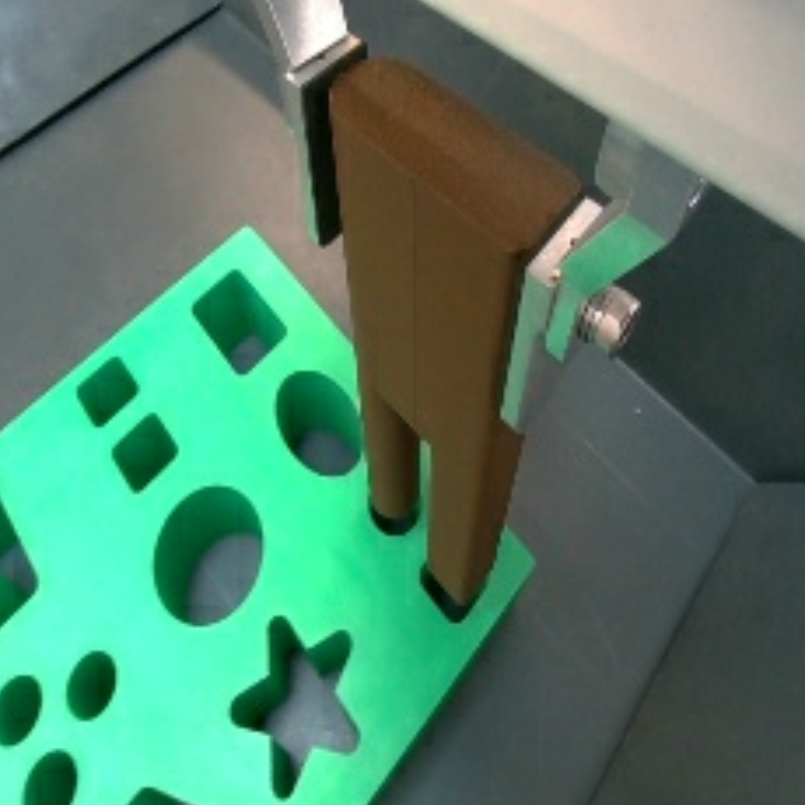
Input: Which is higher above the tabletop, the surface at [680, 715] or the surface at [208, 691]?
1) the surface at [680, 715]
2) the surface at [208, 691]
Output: 2
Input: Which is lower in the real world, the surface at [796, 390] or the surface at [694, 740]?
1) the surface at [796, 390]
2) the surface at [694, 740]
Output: 2
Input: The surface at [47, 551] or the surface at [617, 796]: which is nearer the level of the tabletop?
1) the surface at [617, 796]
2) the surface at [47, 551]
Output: 1
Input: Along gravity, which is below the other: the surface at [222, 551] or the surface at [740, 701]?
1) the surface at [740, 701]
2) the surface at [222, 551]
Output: 2
